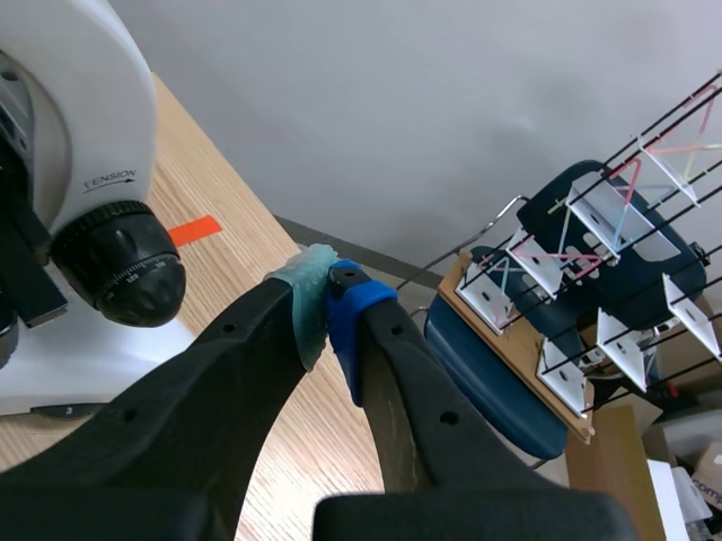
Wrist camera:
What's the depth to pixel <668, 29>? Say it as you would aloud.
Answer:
Thirty-seven inches.
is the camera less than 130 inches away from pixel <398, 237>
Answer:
Yep.
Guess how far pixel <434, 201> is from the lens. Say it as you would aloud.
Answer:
Fifty-three inches.
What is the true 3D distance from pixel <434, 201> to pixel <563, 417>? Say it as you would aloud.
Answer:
Twenty-seven inches.
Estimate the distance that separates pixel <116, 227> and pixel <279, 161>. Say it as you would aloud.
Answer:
Thirty-nine inches.
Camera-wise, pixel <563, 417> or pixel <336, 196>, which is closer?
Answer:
Pixel <563, 417>.
